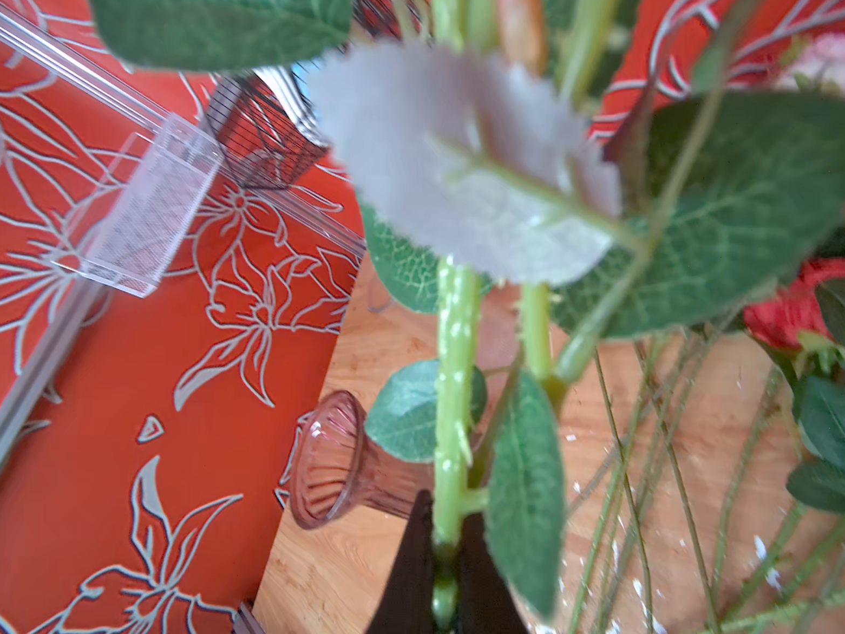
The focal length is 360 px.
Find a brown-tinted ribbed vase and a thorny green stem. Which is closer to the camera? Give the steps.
Brown-tinted ribbed vase: pixel (329, 454), depth ≈ 31.9 cm
Thorny green stem: pixel (773, 384), depth ≈ 28.0 cm
Comparison: 28.0 < 31.9
Closer: thorny green stem
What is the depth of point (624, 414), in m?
0.35
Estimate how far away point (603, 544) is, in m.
0.32
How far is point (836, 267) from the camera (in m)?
0.23
